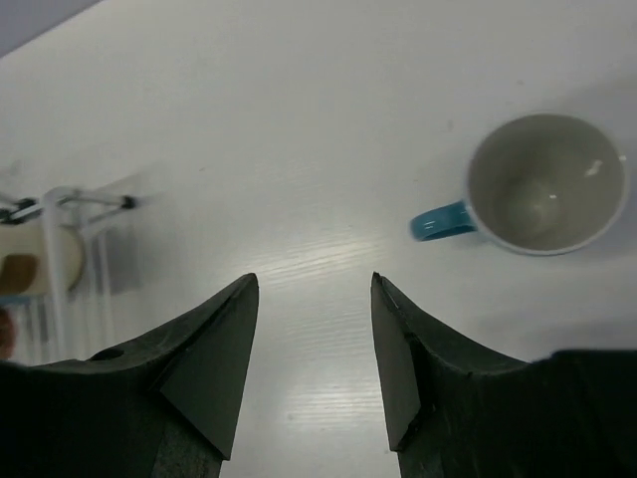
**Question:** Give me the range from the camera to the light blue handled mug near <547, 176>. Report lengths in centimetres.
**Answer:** The estimated depth of the light blue handled mug near <547, 176> from the camera is 28cm.

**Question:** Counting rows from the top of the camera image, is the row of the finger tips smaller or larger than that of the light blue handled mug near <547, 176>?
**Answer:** The row number is larger for the finger tips.

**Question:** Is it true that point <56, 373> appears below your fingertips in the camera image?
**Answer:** Yes.

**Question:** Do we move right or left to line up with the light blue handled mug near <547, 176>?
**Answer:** The lateral correction needed for the light blue handled mug near <547, 176> is to the right.

